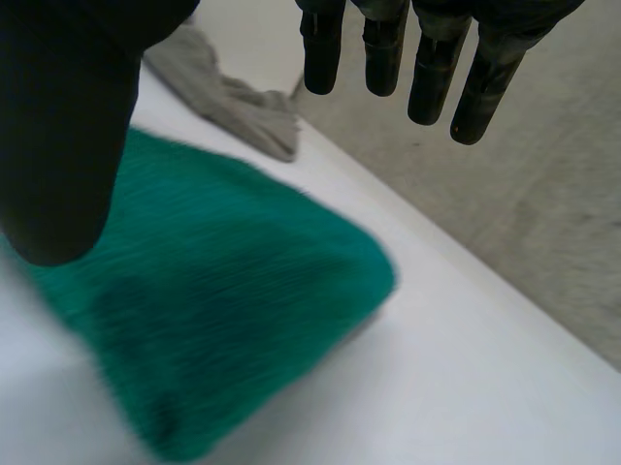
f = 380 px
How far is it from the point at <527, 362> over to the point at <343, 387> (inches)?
10.4 in
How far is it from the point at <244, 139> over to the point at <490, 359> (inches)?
14.5 in
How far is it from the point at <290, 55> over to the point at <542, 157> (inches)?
22.5 in
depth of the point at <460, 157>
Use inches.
27.6 in
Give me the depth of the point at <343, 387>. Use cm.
21.0 cm
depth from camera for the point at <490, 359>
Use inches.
13.2 in
